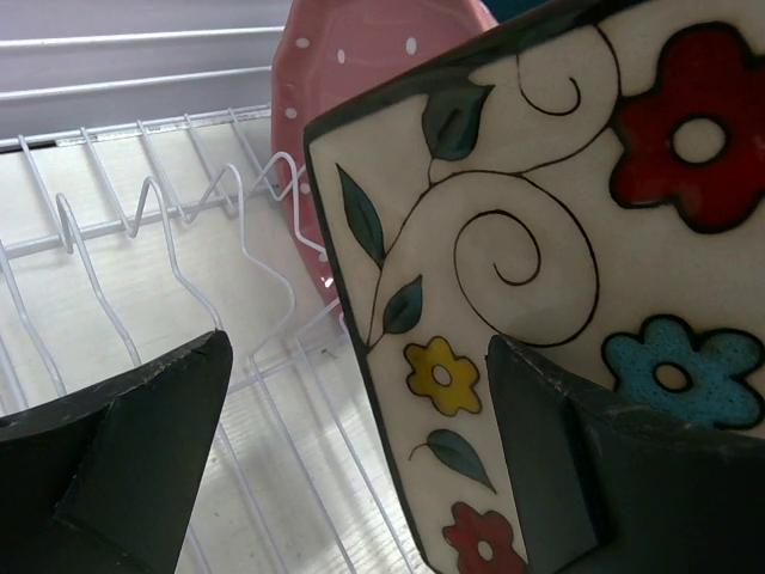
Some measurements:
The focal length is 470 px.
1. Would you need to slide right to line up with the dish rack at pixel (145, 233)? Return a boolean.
False
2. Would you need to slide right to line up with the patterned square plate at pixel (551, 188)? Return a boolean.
True
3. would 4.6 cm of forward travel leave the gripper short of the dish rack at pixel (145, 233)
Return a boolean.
True
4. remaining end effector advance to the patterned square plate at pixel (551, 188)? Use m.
0.007 m
